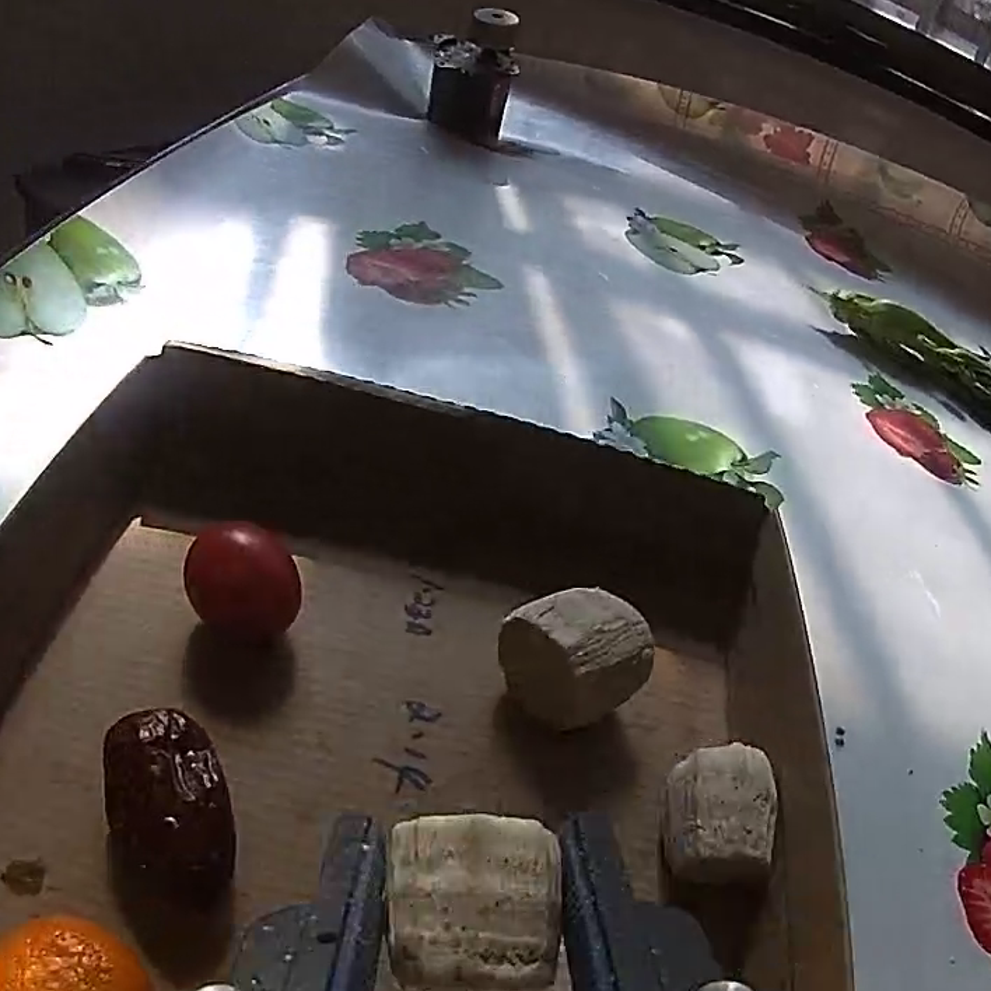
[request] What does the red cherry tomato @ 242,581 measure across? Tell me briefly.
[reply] Around 1.2 in across.
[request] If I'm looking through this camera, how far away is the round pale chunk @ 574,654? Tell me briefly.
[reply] It's about 8.2 in away.
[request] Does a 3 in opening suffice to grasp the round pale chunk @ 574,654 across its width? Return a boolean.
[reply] true
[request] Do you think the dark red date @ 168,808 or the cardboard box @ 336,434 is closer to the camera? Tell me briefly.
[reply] The dark red date, I think.
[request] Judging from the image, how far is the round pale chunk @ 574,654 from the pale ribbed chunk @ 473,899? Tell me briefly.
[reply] Around 4.3 in, point to point.
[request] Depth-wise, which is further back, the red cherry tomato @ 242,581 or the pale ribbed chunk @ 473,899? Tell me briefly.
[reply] That's the red cherry tomato.
